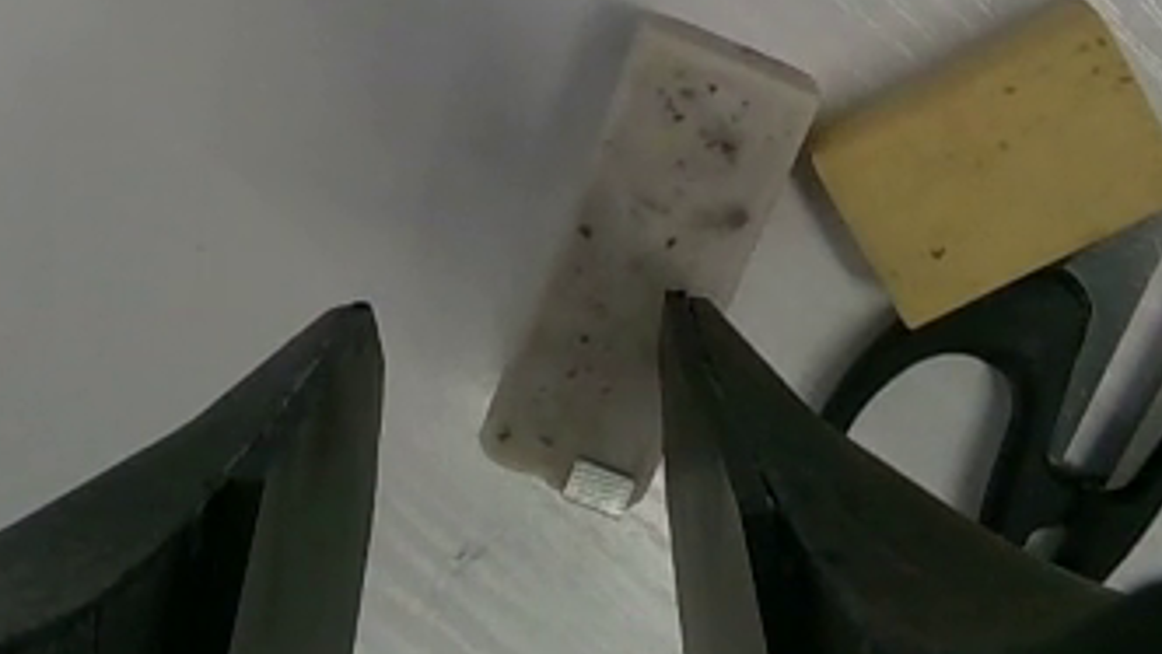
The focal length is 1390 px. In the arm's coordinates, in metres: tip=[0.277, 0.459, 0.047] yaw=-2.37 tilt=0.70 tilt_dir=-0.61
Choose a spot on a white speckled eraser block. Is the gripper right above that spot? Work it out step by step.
White speckled eraser block: pixel (712, 120)
Where the gripper would land: (539, 295)
Gap right in the image ≈ 0.020 m
Gap up in the image ≈ 0.021 m
Image right, in the arm's axes = (cos(yaw), sin(yaw)) = (cos(-2.37), sin(-2.37)) = (-0.717, -0.697)
Image up, in the arm's axes = (-sin(yaw), cos(yaw)) = (0.697, -0.717)
Move = gap right × image right + gap up × image up = 0.020 × (-0.717, -0.697) + 0.021 × (0.697, -0.717) = (0.000, -0.029) m
New position = tip + move = (0.277, 0.459) + (0.000, -0.029) = (0.277, 0.430) m
Length of the move = √(0.000² + (-0.029)²) = 0.029 m
Lined up (within 0.02 m)? 0.029 ≥ 0.02, so no
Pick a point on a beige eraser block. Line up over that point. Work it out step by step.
Beige eraser block: pixel (1030, 148)
Where the gripper would land: (539, 295)
Gap right in the image ≈ 0.052 m
Gap up in the image ≈ 0.021 m
Image right, in the arm's axes = (cos(yaw), sin(yaw)) = (cos(-2.37), sin(-2.37)) = (-0.717, -0.697)
Image up, in the arm's axes = (-sin(yaw), cos(yaw)) = (0.697, -0.717)
Move = gap right × image right + gap up × image up = 0.052 × (-0.717, -0.697) + 0.021 × (0.697, -0.717) = (-0.023, -0.051) m
New position = tip + move = (0.277, 0.459) + (-0.023, -0.051) = (0.254, 0.408) m
Length of the move = √((-0.023)² + (-0.051)²) = 0.056 m
Lined up already (within 0.02 m)? 0.056 ≥ 0.02, so no
